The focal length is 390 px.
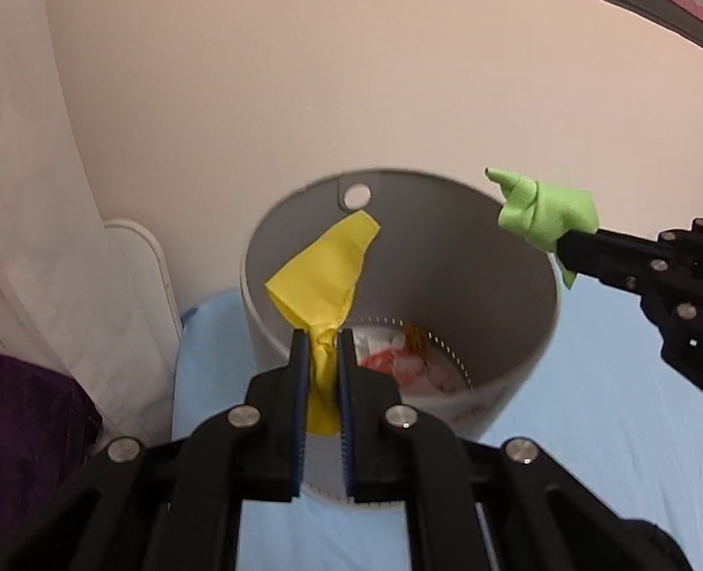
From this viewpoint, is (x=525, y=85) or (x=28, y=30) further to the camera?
(x=525, y=85)

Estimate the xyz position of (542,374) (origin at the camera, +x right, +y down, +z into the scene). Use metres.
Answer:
(0.274, 0.132, 0.506)

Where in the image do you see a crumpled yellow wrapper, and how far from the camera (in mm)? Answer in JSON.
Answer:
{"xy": [324, 272], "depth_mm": 132}

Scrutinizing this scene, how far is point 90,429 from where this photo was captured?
16.18 inches

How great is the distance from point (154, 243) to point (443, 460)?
491mm

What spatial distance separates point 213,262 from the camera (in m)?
0.54

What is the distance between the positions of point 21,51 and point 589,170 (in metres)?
0.78

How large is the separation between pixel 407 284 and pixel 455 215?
4.34 inches

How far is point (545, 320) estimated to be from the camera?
0.784ft

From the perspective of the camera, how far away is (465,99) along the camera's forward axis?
1.439 ft

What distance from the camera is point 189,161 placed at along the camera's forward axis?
1.397 ft

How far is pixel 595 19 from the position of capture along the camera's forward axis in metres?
0.37

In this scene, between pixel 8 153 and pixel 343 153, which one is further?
pixel 343 153

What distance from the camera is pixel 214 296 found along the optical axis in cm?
58.3

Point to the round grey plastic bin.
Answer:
(511, 373)

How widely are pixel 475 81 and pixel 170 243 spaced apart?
0.46 meters

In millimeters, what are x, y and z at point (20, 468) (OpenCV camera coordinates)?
(-361, 221, 283)

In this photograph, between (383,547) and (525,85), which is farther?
(525,85)

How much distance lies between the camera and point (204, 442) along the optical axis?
7.0cm
